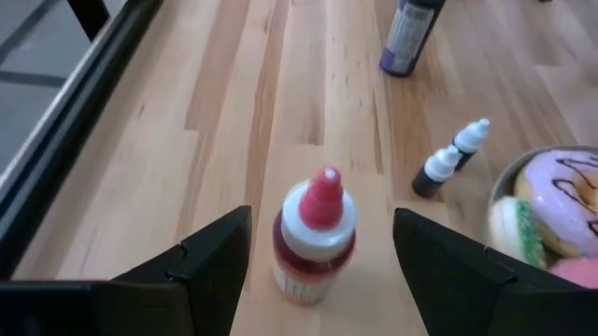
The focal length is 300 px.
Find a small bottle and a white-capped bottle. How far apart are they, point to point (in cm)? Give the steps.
Small bottle: at (436, 171), depth ≈ 19.8 cm
White-capped bottle: at (470, 138), depth ≈ 20.8 cm
Gap across the image ≈ 3.6 cm
Depth gap = 20.8 − 19.8 = 1.0 cm
Total distance = √(gap across the image² + depth gap²) = √(3.6² + 1.0²) = 3.7 cm
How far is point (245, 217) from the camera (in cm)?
9.4
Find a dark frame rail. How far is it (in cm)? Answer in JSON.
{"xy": [35, 173], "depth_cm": 19.9}
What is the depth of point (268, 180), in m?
0.222
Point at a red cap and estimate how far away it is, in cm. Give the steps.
Pixel: (320, 204)
Edge pixels: (303, 197), (341, 199)
Size in the image = √((341 − 303)² + (199 − 197)²) = 38 px
Physical size ≈ 1.2 cm
Distance = focal length × physical size ÷ size in the image = 300 × 1.2 ÷ 38 = 9.5 cm
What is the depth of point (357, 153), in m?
0.240
